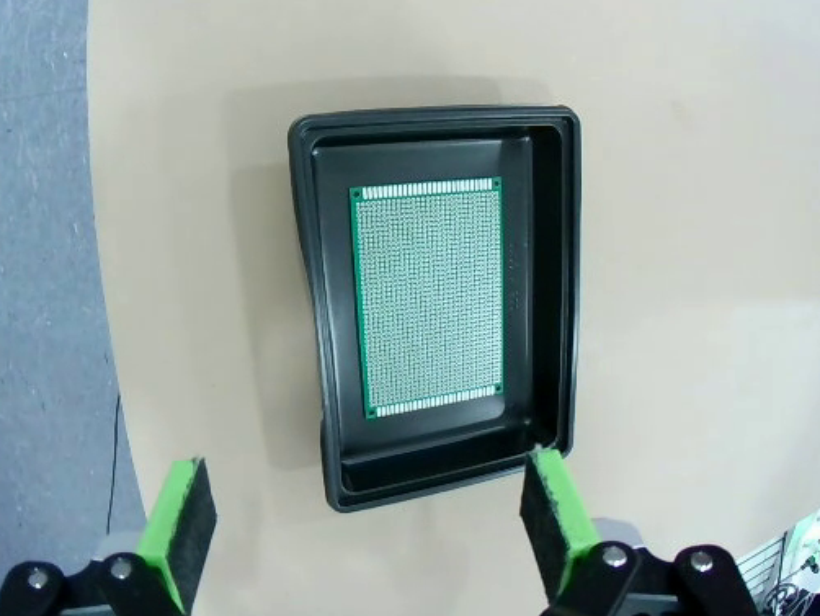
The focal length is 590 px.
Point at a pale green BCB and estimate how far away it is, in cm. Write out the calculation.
Pixel: (428, 299)
Endpoints: (425, 181), (438, 406)
Apparent size = √((438 − 425)² + (406 − 181)²) = 225 px
Physical size ≈ 11.9 cm
Depth = focal length × physical size / apparent size = 590 × 11.9 / 225 = 31.2 cm
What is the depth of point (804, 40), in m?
0.343
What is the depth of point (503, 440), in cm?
31.5
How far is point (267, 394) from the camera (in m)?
0.287
